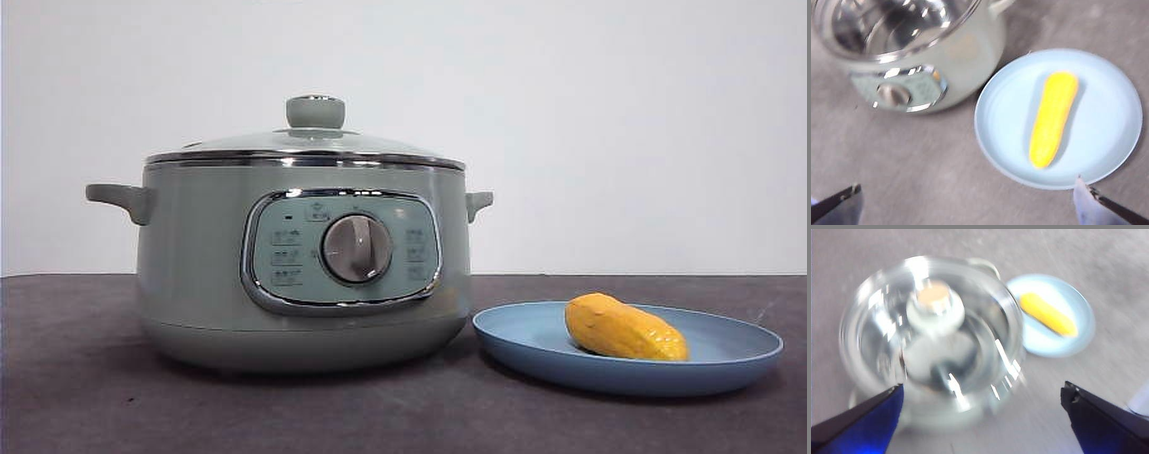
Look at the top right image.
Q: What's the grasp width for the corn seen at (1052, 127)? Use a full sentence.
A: The corn seen at (1052, 127) measures 36mm across.
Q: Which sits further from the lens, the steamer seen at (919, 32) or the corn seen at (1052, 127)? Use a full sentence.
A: For the corn seen at (1052, 127) versus the steamer seen at (919, 32), the deeper object is the steamer.
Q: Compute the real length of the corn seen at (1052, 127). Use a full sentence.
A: The actual length of the corn seen at (1052, 127) is close to 128mm.
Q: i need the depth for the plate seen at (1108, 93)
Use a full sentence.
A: The plate seen at (1108, 93) is at a depth of 399mm.
